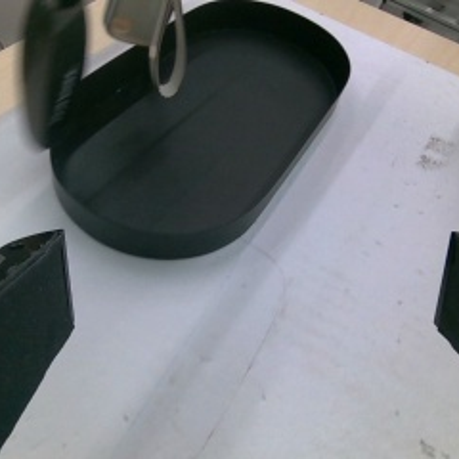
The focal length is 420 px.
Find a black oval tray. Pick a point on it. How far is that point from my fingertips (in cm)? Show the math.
Where the fingertips would meet: pixel (247, 257), depth: about 11.4 cm
Black oval tray: pixel (171, 167), depth: about 29.7 cm
Forward = object depth - fingertip depth = 29.7 - 11.4 = 18.3 cm
Right of the fingertips: about -3.9 cm
Down from the fingertips: about -5.2 cm
Straight-line distance = sqrt(forward^2 + right^2 + down^2) = sqrt(18.3^2 + (-3.9)^2 + (-5.2)^2) = 19.4 cm
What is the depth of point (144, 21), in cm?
25.8
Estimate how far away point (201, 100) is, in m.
0.34
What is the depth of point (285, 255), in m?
0.27
